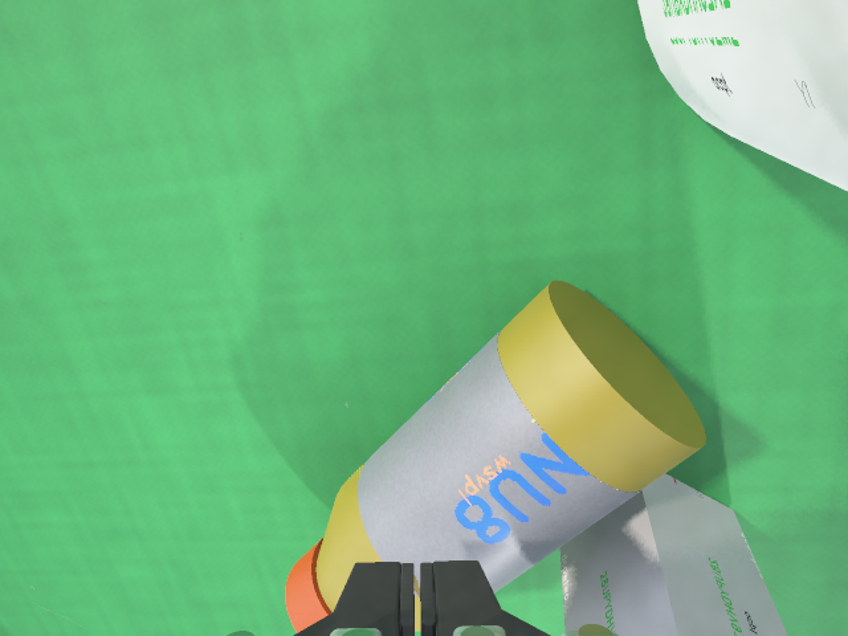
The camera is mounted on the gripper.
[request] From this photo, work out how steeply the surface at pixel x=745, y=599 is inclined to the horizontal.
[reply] Roughly 90 deg
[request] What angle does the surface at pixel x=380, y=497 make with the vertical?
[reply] Roughly 34 deg
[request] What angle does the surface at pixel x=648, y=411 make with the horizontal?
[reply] Roughly 89 deg
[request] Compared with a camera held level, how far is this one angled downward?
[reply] Roughly 63 deg
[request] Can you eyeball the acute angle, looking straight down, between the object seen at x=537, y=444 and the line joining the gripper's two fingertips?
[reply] Roughly 51 deg
